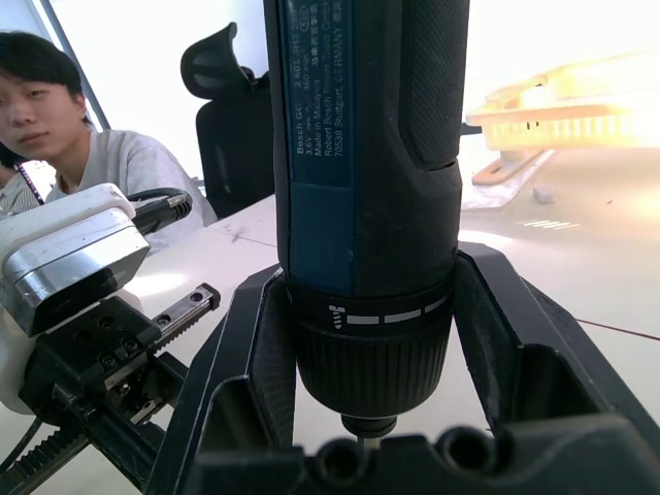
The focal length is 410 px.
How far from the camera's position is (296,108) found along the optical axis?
0.067 meters

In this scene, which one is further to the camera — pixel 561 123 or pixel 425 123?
pixel 561 123

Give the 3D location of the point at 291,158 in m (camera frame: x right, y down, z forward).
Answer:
(-0.007, -0.015, 0.070)

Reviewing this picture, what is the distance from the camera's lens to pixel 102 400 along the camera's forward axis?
145 mm

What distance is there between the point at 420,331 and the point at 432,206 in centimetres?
2.6

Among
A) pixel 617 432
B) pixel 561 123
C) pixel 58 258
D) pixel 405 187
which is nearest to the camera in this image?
pixel 617 432

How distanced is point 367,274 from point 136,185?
89.6 centimetres

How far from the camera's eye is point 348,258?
0.072 metres

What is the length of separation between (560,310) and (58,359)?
0.515 ft

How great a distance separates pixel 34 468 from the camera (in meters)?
0.146

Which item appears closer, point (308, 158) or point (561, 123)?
point (308, 158)

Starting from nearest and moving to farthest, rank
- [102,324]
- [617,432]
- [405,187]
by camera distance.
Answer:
[617,432] < [405,187] < [102,324]

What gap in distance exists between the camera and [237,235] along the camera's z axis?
1.905 ft

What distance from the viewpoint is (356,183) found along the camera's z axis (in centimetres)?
6.7

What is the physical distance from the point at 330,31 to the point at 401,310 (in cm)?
4.9

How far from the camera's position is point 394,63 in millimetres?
61

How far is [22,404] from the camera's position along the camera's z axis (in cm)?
15.8

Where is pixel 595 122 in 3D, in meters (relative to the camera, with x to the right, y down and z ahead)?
(0.219, -0.102, 0.330)

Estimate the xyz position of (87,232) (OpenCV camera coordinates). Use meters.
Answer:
(-0.074, -0.004, 0.120)

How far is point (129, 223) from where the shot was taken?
131 mm

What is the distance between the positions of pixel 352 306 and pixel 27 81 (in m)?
0.995

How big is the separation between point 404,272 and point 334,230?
1.5 centimetres
